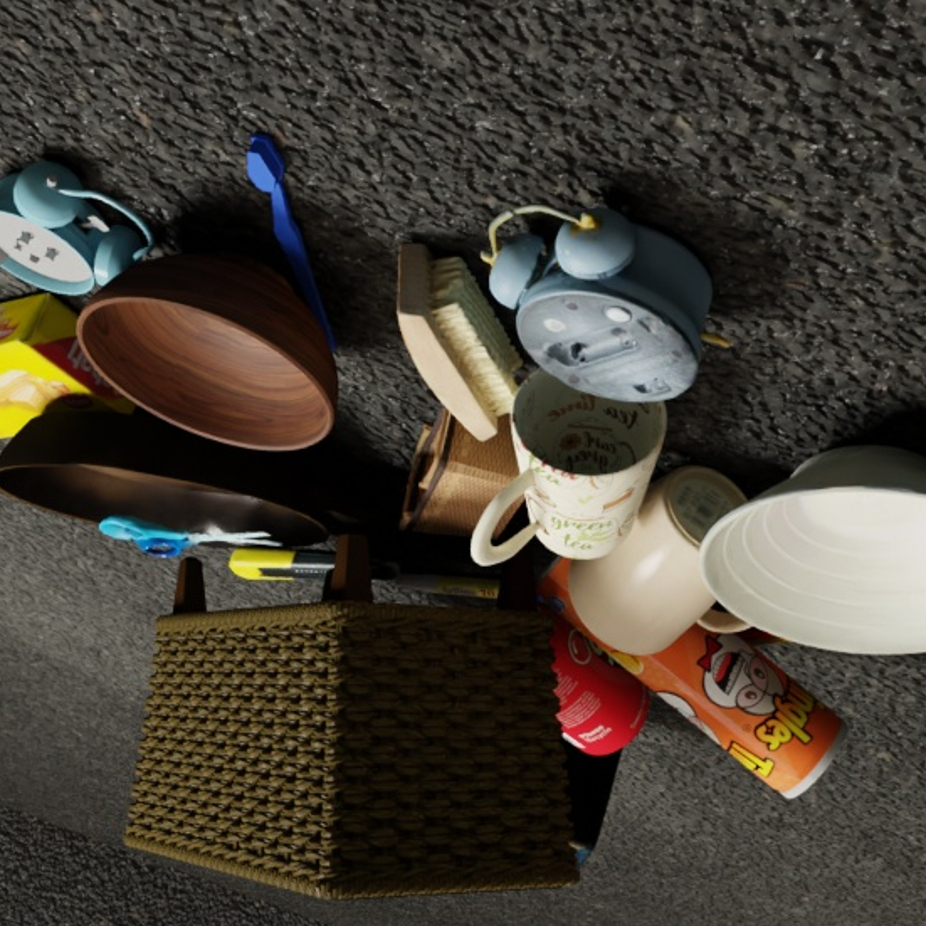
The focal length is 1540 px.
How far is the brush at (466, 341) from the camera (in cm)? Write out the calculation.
Edge pixels: (402, 244), (502, 428)
True span parallel to the image plane ≈ 11.0 cm
Span in pixels = √((502 - 402)² + (428 - 244)²) = 209 px
Distance from the camera = focal length × true span / span in pixels = 1540 × 11.0 / 209 = 81.1 cm
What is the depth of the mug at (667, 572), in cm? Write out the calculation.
Edge pixels: (590, 635), (741, 492)
True span parallel to the image plane ≈ 12.3 cm
Span in pixels = √((741 - 590)² + (635 - 492)²) = 208 px
Distance from the camera = focal length × true span / span in pixels = 1540 × 12.3 / 208 = 91.1 cm
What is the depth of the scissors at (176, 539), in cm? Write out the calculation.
Edge pixels: (97, 528), (278, 546)
True span parallel to the image plane ≈ 12.9 cm
Span in pixels = √((278 - 97)² + (546 - 528)²) = 182 px
Distance from the camera = focal length × true span / span in pixels = 1540 × 12.9 / 182 = 109.2 cm
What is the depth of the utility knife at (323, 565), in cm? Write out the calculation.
Edge pixels: (227, 563), (394, 564)
True span parallel to the image plane ≈ 13.1 cm
Span in pixels = √((394 - 227)² + (564 - 563)²) = 167 px
Distance from the camera = focal length × true span / span in pixels = 1540 × 13.1 / 167 = 120.8 cm
